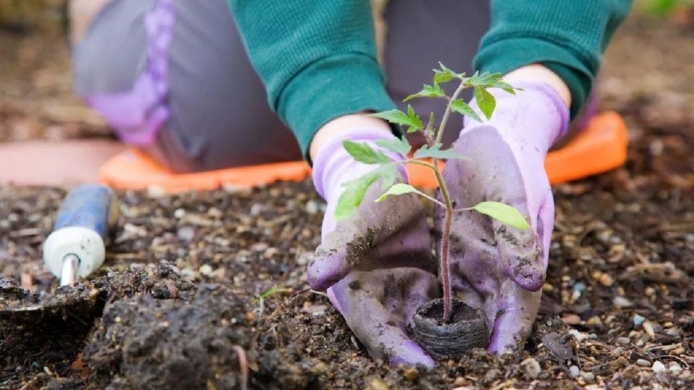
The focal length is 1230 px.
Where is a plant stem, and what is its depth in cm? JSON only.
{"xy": [449, 211], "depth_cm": 62.3}
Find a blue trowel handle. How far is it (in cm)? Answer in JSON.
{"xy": [80, 232], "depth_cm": 77.7}
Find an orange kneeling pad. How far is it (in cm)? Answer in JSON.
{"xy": [557, 166], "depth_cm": 101.6}
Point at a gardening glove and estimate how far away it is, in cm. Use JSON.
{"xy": [516, 185], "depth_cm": 68.8}
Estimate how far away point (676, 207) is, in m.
0.980
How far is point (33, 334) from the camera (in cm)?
66.5
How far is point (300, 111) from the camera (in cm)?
78.9
